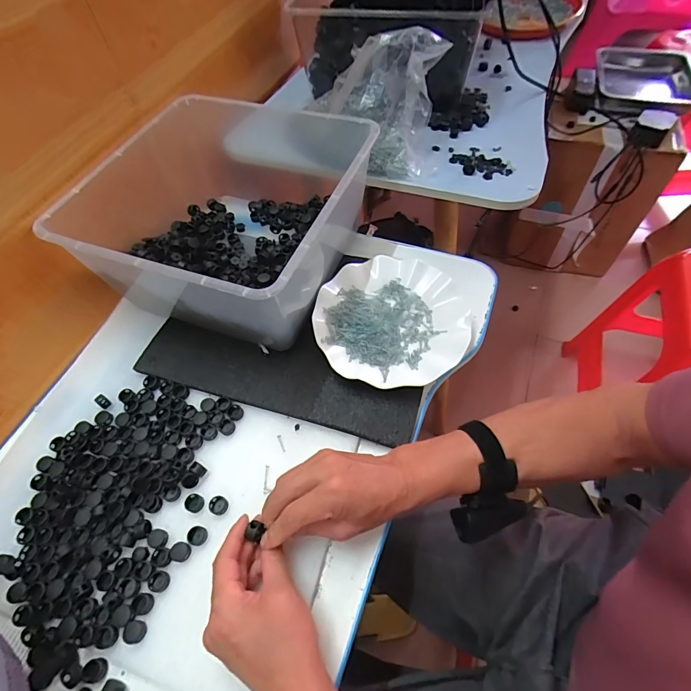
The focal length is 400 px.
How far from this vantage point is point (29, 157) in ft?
1.642

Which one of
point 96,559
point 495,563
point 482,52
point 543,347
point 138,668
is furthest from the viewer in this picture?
point 543,347

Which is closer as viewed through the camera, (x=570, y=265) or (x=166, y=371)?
(x=166, y=371)

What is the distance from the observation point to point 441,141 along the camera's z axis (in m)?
0.618

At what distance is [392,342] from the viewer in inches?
18.77

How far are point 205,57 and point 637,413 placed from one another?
39.45 inches

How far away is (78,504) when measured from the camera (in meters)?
0.407

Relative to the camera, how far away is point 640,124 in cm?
94.0

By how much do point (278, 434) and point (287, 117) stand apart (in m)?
0.421

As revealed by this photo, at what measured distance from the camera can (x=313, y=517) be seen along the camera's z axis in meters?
0.329

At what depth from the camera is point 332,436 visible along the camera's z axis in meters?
0.439

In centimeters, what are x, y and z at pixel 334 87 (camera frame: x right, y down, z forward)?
(-1.6, -39.8, 62.0)

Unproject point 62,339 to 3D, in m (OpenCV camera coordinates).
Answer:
(-0.354, -0.008, 0.503)

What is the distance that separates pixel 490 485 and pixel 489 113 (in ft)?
1.917

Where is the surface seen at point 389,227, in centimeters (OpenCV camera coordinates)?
(17.9, -47.7, 162.9)

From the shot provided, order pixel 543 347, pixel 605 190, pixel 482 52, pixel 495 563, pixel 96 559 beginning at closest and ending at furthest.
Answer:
pixel 96 559 → pixel 495 563 → pixel 482 52 → pixel 605 190 → pixel 543 347

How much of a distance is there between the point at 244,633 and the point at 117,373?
1.092ft

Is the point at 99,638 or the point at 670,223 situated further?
the point at 670,223

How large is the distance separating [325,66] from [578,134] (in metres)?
0.718

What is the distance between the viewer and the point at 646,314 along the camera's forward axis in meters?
1.036

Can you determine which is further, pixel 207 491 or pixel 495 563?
pixel 495 563

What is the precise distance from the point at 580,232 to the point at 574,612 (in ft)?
3.533

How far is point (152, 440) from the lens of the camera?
44.1 cm
